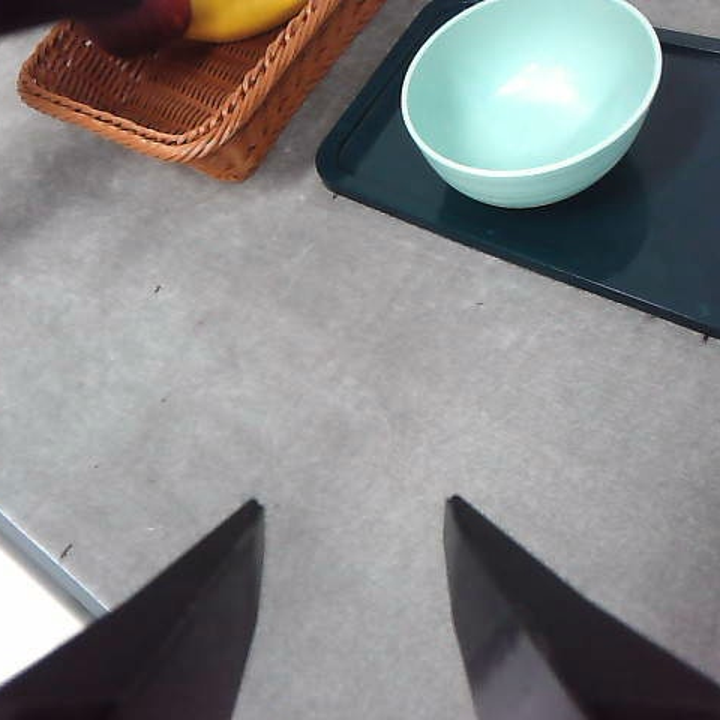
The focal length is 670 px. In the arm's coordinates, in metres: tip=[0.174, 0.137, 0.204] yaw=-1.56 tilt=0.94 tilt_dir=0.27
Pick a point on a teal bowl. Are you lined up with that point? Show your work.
Teal bowl: pixel (527, 93)
Going straight down, the gripper lands at: (503, 650)
Gap right in the image ≈ 0.047 m
Gap up in the image ≈ 0.284 m
Image right, in the arm's axes = (cos(yaw), sin(yaw)) = (cos(-1.56), sin(-1.56)) = (0.011, -1.000)
Image up, in the arm's axes = (-sin(yaw), cos(yaw)) = (1.000, 0.011)
Move = gap right × image right + gap up × image up = 0.047 × (0.011, -1.000) + 0.284 × (1.000, 0.011) = (0.285, -0.044) m
Goal = tip + move = (0.174, 0.137) + (0.285, -0.044) = (0.459, 0.093) m
Length of the move = √(0.285² + (-0.044)²) = 0.288 m
Lined up (within 0.02 m)? 0.288 ≥ 0.02, so no
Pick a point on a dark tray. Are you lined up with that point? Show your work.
Dark tray: pixel (696, 233)
Going straight down, the gripper lands at: (503, 650)
Gap right in the image ≈ 0.111 m
Gap up in the image ≈ 0.180 m
Image right, in the arm's axes = (cos(yaw), sin(yaw)) = (cos(-1.56), sin(-1.56)) = (0.011, -1.000)
Image up, in the arm's axes = (-sin(yaw), cos(yaw)) = (1.000, 0.011)
Move = gap right × image right + gap up × image up = 0.111 × (0.011, -1.000) + 0.180 × (1.000, 0.011) = (0.181, -0.109) m
Goal = tip + move = (0.174, 0.137) + (0.181, -0.109) = (0.355, 0.028) m
Length of the move = √(0.181² + (-0.109)²) = 0.211 m
Lined up (within 0.02 m)? 0.211 ≥ 0.02, so no
